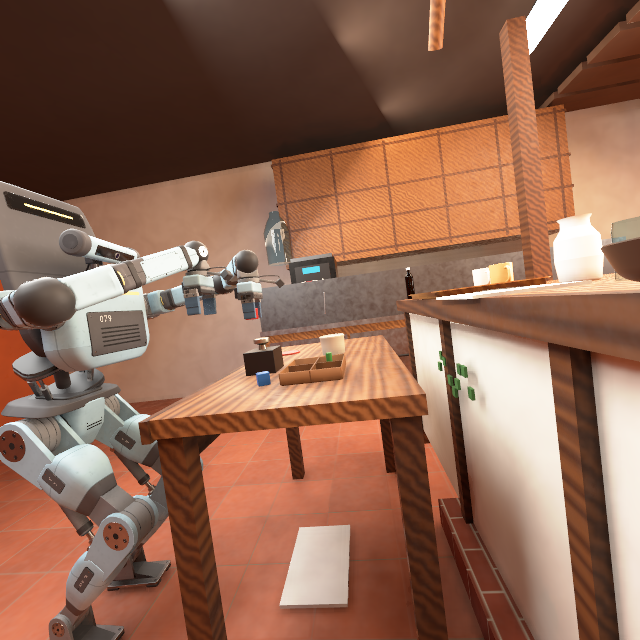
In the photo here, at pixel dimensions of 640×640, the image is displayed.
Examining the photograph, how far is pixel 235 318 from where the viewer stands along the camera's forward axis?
4821 mm

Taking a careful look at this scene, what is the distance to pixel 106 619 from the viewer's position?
1.265 metres

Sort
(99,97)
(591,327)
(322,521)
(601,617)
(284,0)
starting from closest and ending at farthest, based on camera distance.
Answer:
1. (591,327)
2. (601,617)
3. (322,521)
4. (284,0)
5. (99,97)

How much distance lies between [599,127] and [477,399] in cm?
504.2

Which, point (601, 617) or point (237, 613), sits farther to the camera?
point (237, 613)

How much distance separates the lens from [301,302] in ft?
11.063

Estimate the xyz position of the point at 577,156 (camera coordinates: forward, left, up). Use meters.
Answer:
(4.193, -3.274, 2.079)

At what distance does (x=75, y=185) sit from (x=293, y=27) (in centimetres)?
383.2

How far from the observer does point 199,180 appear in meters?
4.770

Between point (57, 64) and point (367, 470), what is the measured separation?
3.773 m

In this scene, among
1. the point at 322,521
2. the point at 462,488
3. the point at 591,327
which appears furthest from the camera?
the point at 322,521

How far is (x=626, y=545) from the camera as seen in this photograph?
497 mm

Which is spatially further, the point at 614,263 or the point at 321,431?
the point at 321,431

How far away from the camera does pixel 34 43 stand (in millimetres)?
2342

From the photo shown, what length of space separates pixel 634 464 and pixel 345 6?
3.129 metres

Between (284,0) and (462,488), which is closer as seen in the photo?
(462,488)

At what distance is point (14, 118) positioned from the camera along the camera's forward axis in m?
3.080

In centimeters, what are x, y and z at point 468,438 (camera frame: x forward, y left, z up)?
(126.6, -57.0, -45.5)

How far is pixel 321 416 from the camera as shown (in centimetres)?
78.7

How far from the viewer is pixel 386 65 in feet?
9.958

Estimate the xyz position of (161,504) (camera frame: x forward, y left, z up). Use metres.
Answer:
(1.376, 0.661, -0.770)

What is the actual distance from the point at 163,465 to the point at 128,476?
2.104 metres

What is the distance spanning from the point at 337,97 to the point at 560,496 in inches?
150.79
